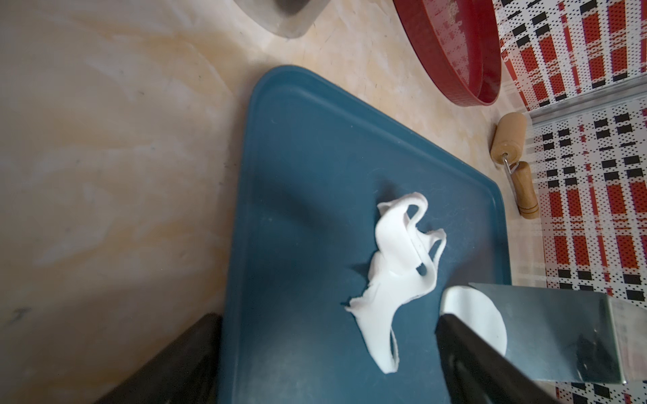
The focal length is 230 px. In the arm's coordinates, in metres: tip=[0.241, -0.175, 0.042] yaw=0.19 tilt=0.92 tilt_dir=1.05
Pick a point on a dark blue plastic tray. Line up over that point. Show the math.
Dark blue plastic tray: at (331, 159)
Spot straight below the gripper: (294, 313)
Gap right in the picture ≈ 0.024 m
Gap up in the picture ≈ 0.081 m
Picture right, in the arm's axes = (cos(yaw), sin(yaw)) = (cos(0.19), sin(0.19)) = (0.982, 0.189)
Picture up, in the arm's axes = (-sin(yaw), cos(yaw)) = (-0.189, 0.982)
Move = gap right · picture right + gap up · picture up = 0.024 · (0.982, 0.189) + 0.081 · (-0.189, 0.982) = (0.008, 0.084) m
Target = tip + move = (0.241, -0.175) + (0.008, 0.084) = (0.249, -0.091) m
Distance to move = √(0.008² + 0.084²) = 0.084 m
Lined up already (within 0.02 m)? 0.084 ≥ 0.02, so no
